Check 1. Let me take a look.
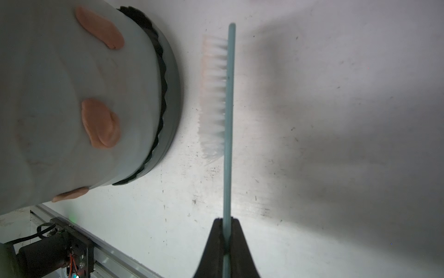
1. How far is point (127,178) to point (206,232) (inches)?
4.3 inches
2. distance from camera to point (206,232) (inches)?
6.8 inches
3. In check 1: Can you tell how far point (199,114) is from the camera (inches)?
6.9 inches
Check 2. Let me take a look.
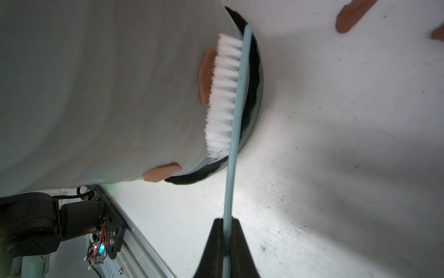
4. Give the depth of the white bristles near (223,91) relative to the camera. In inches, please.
3.6 inches
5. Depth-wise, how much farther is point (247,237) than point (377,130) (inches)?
1.8 inches
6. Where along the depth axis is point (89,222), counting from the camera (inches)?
12.0 inches
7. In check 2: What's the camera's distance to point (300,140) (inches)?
5.8 inches
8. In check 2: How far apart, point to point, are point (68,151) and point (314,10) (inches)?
8.5 inches
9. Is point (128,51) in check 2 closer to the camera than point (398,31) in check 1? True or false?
True
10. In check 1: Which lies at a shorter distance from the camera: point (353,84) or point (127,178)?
Point (353,84)
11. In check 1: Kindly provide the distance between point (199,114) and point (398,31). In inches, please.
6.4 inches
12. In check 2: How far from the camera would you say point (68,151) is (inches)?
2.6 inches
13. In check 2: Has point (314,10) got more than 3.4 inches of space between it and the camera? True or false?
True
